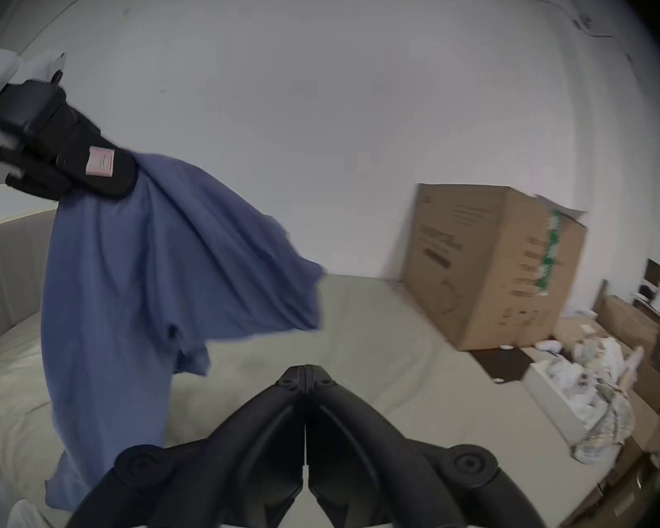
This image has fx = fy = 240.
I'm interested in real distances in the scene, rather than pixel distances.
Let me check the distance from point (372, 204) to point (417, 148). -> approx. 36.3 centimeters
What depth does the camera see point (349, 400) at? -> approx. 7.6 centimeters
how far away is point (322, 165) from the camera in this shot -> approx. 101.8 centimeters
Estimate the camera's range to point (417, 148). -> approx. 101.0 centimeters
